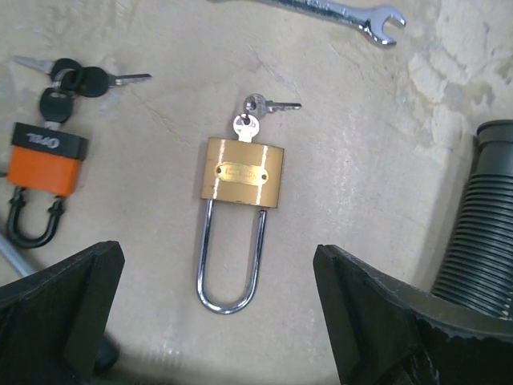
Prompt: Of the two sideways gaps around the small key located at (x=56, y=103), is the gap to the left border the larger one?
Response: No

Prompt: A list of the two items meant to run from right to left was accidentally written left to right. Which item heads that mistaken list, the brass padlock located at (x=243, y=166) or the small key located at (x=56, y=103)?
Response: The small key

